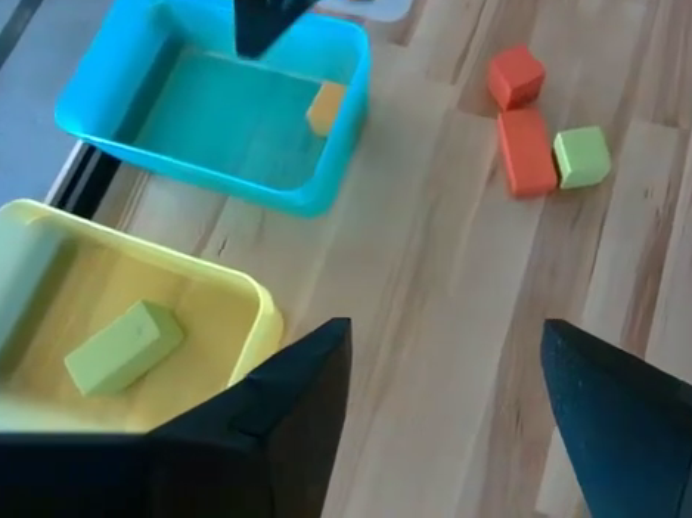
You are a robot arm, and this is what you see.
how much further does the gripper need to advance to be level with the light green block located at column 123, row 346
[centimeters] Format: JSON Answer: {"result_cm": 16.4}
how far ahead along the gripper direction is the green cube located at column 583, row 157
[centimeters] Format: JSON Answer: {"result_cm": 22.1}
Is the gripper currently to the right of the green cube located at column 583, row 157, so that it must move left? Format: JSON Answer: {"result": false}
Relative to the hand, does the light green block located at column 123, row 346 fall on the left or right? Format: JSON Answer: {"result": "left"}
